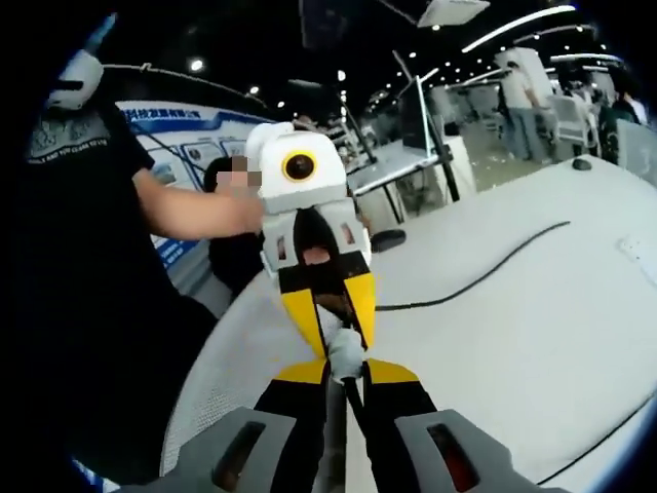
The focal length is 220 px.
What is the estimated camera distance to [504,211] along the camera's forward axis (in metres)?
0.42

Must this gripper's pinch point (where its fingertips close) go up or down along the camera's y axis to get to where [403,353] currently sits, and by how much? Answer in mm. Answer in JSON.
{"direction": "down", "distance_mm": 78}

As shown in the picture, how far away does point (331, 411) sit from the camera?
0.25 meters

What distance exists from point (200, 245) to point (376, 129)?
413.2 centimetres

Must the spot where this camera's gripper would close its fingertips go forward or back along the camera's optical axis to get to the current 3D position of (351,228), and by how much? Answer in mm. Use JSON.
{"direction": "forward", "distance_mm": 47}

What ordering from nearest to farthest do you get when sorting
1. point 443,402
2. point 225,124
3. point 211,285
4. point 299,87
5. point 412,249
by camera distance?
point 443,402, point 412,249, point 299,87, point 211,285, point 225,124

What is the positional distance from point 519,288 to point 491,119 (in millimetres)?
4738

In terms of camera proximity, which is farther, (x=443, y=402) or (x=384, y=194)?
(x=384, y=194)

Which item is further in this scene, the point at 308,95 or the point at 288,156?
the point at 308,95

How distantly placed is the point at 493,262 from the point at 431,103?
5.02 metres

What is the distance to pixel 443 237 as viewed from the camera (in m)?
0.46

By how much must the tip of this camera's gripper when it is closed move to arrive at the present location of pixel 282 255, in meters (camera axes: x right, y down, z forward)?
(-0.046, -0.062, 0.037)

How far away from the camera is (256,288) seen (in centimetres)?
32.6

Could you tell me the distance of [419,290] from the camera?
1.208 ft

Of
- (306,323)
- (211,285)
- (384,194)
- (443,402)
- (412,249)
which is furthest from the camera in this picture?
(384,194)

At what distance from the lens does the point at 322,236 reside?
0.18 meters

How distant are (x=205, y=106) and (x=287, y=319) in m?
2.77

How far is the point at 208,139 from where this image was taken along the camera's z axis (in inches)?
71.12

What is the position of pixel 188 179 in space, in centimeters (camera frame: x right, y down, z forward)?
(-127.1, -64.2, 144.0)

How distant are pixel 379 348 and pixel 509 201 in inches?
20.18

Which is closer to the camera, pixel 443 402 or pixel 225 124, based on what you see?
pixel 443 402

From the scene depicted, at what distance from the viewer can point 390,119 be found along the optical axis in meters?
3.94

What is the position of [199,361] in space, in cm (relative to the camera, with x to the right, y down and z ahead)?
(-17.0, 13.0, 20.3)

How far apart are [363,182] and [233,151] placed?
2.35 m

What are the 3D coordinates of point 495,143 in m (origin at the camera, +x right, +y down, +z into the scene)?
(3.072, -2.185, 3.000)

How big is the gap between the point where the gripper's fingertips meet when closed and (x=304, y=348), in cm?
22.1

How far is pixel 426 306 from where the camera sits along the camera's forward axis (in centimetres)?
32.9
